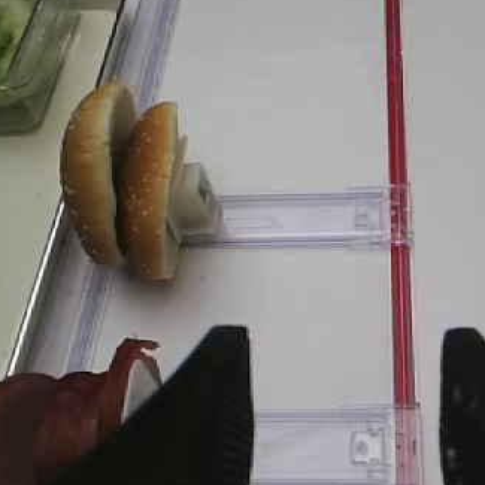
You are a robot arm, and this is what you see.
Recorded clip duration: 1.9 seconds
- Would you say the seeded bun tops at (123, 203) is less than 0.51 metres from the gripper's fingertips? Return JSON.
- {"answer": true}
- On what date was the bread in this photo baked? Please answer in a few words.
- Cannot be determined from the photo.
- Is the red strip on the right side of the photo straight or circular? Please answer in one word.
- Straight
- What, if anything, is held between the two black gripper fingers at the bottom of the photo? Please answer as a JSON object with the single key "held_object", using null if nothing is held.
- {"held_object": null}
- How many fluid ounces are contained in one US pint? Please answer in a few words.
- 16 US fluid ounces
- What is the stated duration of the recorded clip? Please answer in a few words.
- 1.9 seconds
